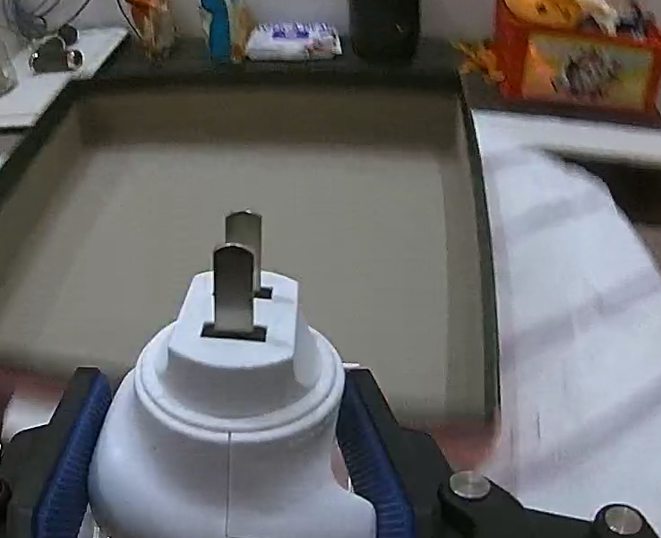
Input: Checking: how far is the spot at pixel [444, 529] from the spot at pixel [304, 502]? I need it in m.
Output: 0.025m.
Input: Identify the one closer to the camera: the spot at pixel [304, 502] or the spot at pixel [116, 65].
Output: The spot at pixel [304, 502].
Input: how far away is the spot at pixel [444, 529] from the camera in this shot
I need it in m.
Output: 0.075m.
